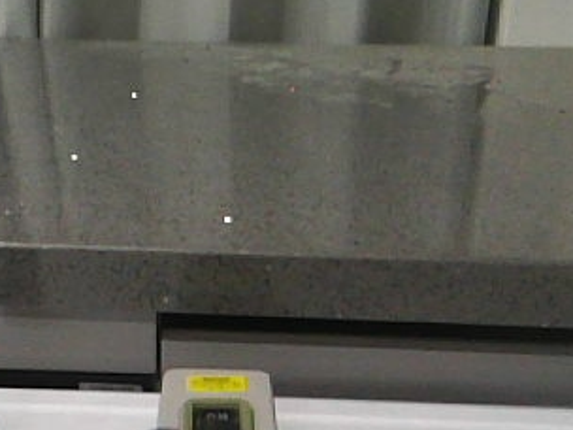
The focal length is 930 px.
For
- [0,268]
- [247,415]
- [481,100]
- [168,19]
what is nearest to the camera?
[247,415]

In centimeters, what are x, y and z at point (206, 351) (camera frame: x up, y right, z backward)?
(-8.3, -4.8, -55.7)

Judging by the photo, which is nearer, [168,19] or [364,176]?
[364,176]

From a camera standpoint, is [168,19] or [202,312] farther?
[168,19]

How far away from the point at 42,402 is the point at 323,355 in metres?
0.17

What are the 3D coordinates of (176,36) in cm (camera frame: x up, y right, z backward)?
(22.1, -13.7, -114.9)

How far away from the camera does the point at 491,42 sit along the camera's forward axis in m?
1.17

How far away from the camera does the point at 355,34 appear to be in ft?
3.79

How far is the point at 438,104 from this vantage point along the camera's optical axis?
0.86m

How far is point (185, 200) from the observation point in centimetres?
59.8

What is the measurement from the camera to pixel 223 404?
449 mm

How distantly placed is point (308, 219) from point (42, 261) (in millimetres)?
164

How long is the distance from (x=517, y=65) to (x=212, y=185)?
52.1 cm

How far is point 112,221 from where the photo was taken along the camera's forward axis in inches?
21.83

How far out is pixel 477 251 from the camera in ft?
1.76

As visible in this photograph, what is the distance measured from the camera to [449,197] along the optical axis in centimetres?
62.5

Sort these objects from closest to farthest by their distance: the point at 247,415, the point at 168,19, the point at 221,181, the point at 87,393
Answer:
the point at 247,415 → the point at 87,393 → the point at 221,181 → the point at 168,19

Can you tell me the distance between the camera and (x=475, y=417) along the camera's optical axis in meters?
0.55

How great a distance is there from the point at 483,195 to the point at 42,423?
0.32 m

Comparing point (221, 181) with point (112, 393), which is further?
point (221, 181)

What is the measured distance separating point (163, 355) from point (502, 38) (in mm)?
747

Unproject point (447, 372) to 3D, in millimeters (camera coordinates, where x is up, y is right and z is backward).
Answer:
(-95, 96, -570)

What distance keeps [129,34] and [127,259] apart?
69.9 centimetres
